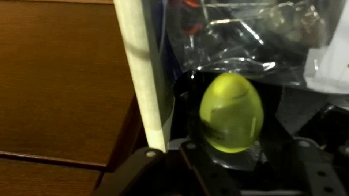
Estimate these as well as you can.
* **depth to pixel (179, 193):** 12.3 centimeters
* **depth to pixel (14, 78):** 24.8 centimeters
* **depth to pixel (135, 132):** 21.0 centimeters
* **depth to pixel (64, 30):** 29.5 centimeters
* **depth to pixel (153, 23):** 12.6 centimeters
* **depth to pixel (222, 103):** 13.9 centimeters
